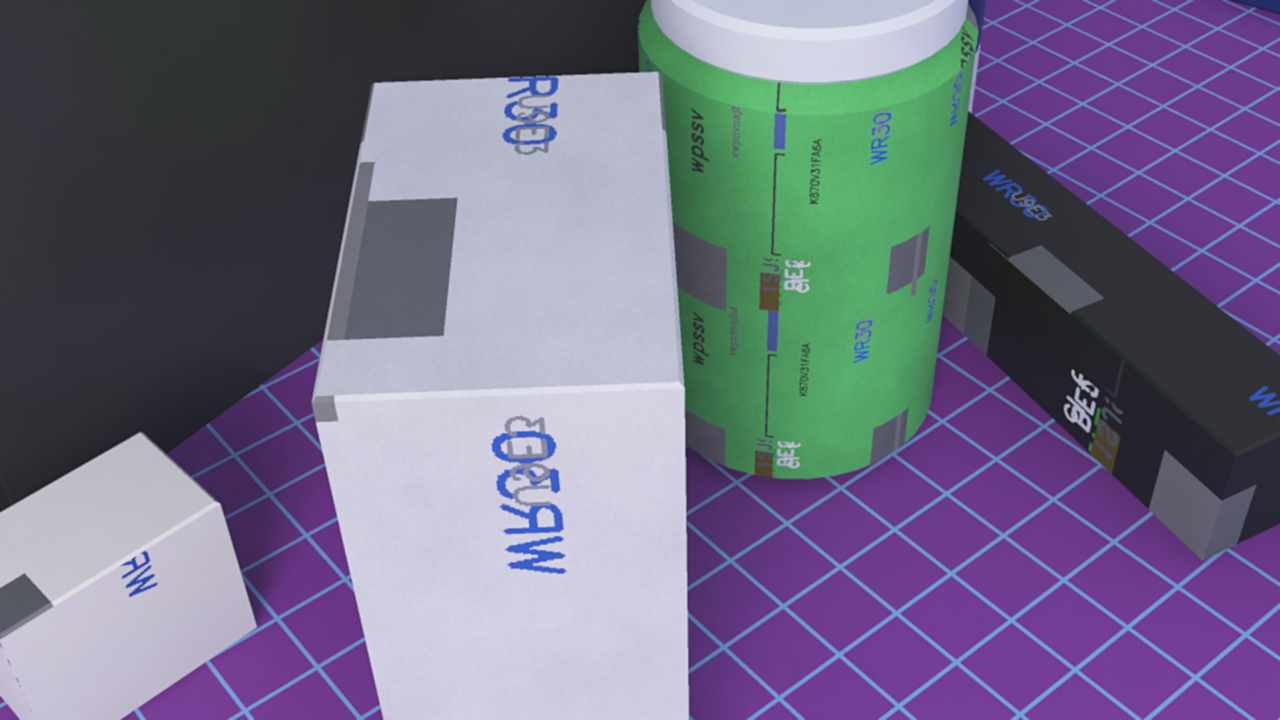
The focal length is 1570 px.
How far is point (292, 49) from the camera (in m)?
0.45
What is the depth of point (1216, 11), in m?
0.66
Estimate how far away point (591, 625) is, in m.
0.31
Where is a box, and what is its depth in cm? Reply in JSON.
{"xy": [512, 401], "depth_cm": 26.7}
